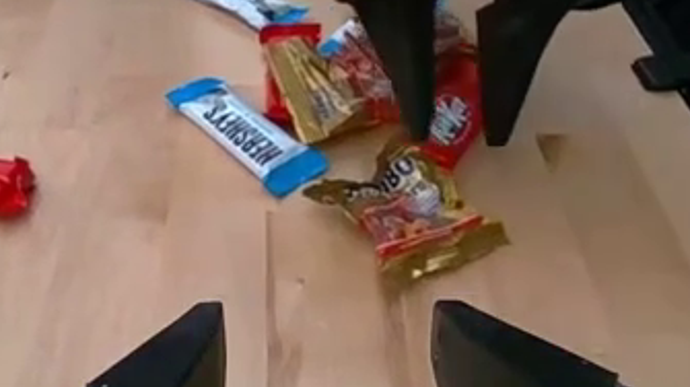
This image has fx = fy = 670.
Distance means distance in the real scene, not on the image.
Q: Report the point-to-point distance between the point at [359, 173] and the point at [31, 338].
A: ~17.0 centimetres
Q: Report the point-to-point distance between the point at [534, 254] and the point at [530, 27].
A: ~10.0 centimetres
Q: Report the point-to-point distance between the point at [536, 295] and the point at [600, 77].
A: ~17.1 centimetres
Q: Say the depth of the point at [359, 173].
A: ~33.6 centimetres
